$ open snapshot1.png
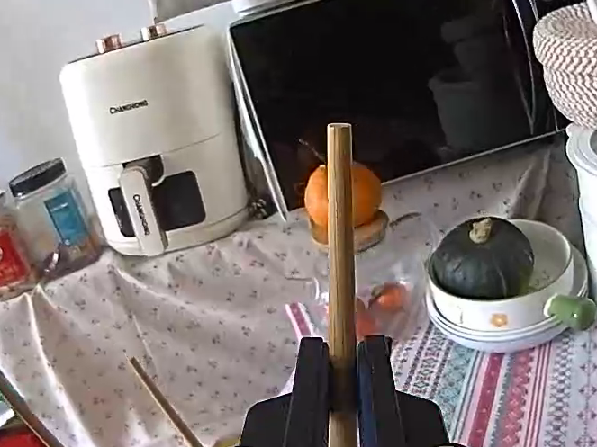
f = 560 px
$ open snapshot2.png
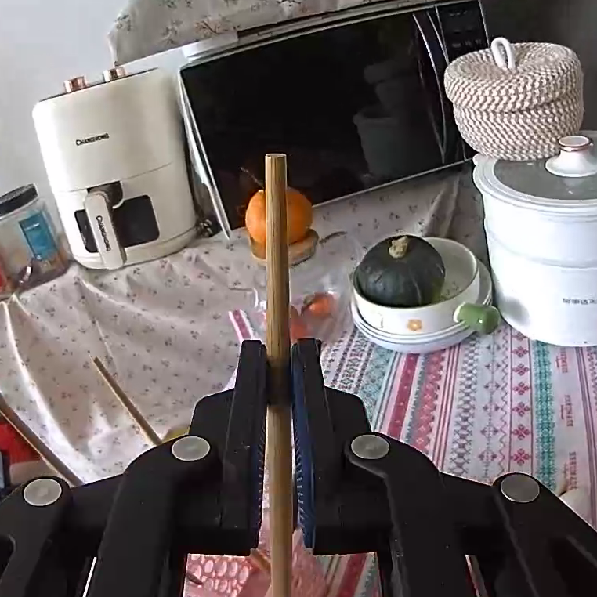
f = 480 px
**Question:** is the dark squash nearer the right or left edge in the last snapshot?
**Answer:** right

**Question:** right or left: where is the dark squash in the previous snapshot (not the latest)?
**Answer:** right

